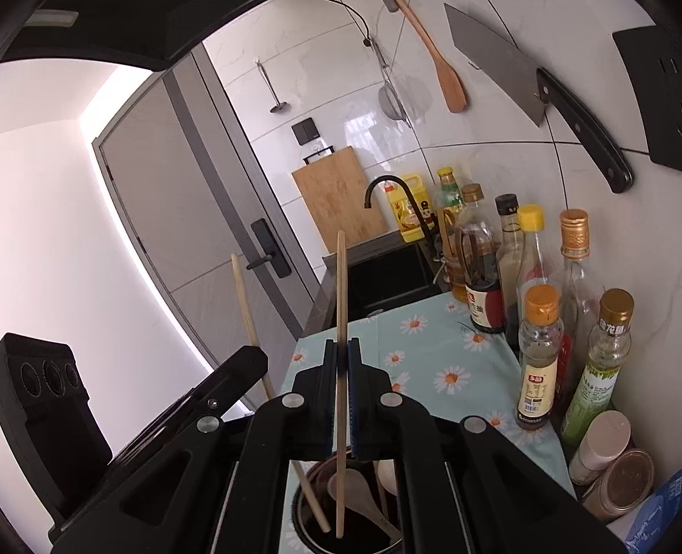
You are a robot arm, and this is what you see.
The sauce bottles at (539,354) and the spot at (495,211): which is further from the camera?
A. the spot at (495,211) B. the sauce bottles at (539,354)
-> A
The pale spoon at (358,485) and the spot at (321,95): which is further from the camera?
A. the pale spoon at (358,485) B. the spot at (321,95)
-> B
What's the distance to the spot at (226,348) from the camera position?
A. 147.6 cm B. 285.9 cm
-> A
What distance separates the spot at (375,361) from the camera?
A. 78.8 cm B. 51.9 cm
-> B
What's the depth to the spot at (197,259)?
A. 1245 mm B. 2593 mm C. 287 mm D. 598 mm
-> A
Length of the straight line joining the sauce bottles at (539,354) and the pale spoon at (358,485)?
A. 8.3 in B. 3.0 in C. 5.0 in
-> A
